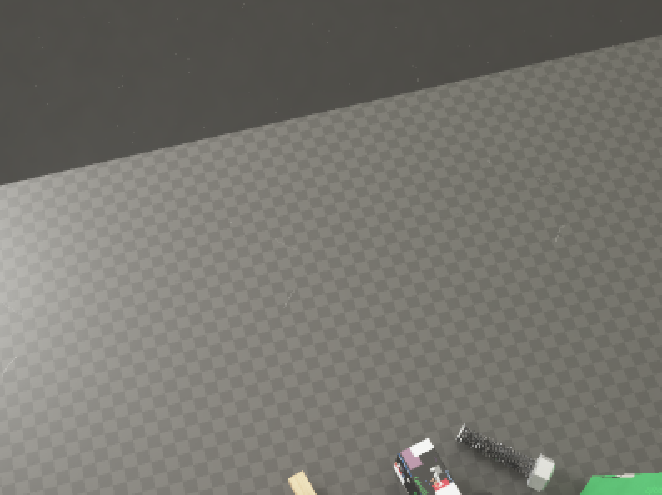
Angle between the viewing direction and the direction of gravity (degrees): 30
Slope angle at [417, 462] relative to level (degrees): 1
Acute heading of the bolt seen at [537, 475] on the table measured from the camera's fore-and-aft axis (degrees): 64
